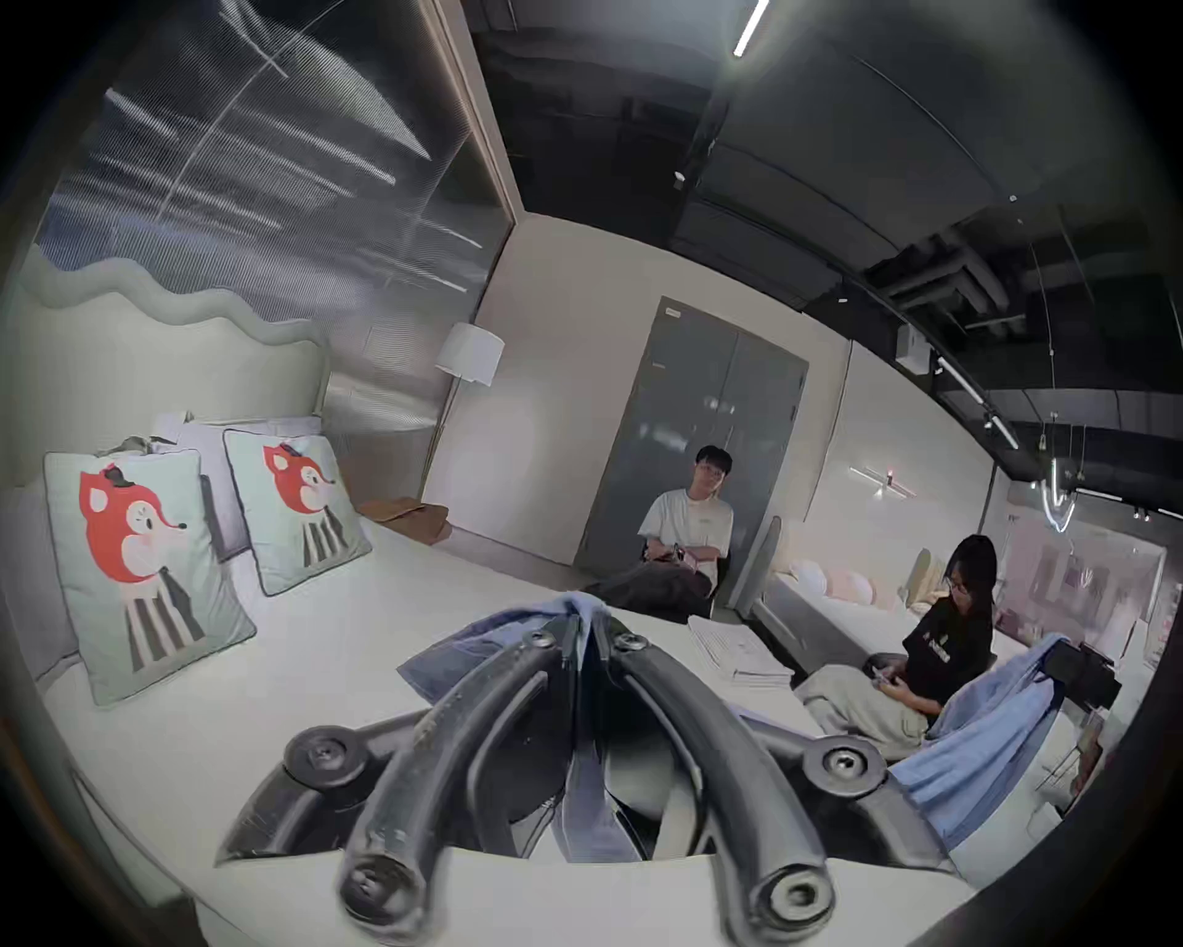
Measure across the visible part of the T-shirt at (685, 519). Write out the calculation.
Real size ~ 45.7 cm
Edge pixels: (648, 511), (731, 529)
Size in the image = sqrt((731 - 648)**2 + (529 - 511)**2) = 85 px
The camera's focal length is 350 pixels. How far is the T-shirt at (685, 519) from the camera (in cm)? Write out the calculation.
Distance from the camera = focal length * real size / size in the image = 350 * 45.7 / 85 = 188.2 cm
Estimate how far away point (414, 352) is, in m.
1.892
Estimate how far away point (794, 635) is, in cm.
198.7
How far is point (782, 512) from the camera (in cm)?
278.2
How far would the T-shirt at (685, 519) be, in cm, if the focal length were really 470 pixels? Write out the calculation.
Distance from the camera = focal length * real size / size in the image = 470 * 45.7 / 85 = 252.7 cm
